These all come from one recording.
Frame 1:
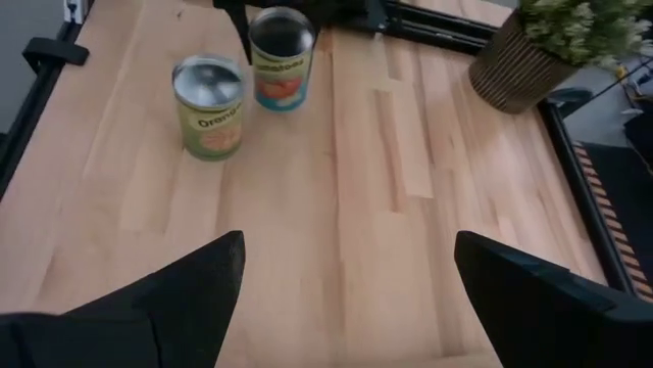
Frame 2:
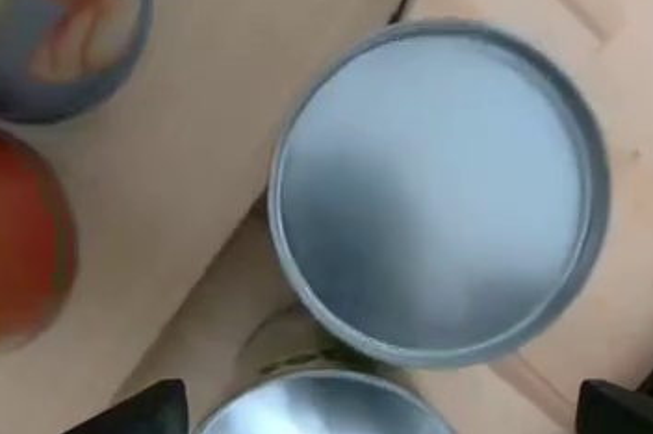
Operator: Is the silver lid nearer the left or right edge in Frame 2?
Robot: Right
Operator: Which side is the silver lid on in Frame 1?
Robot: Left
